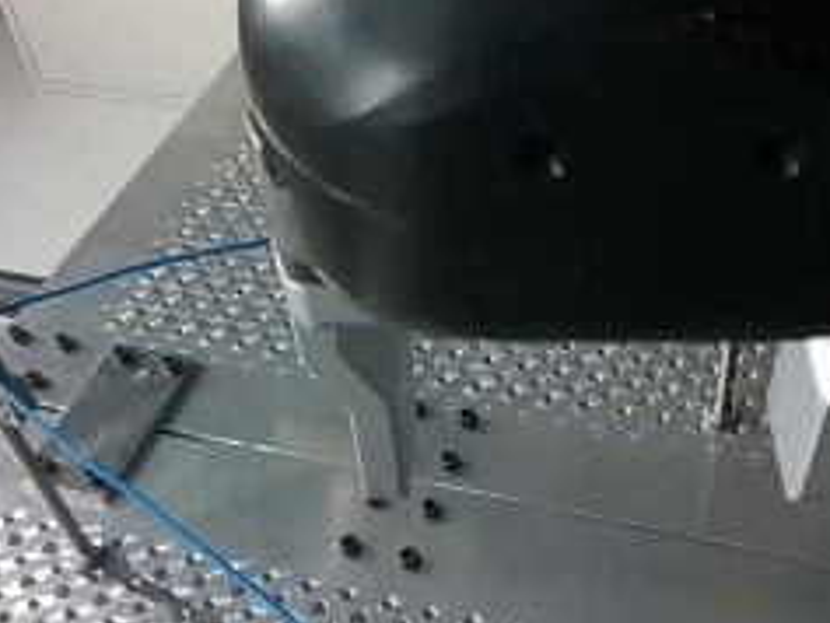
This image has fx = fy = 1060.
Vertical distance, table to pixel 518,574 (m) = 0.000
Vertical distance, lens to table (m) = 0.421
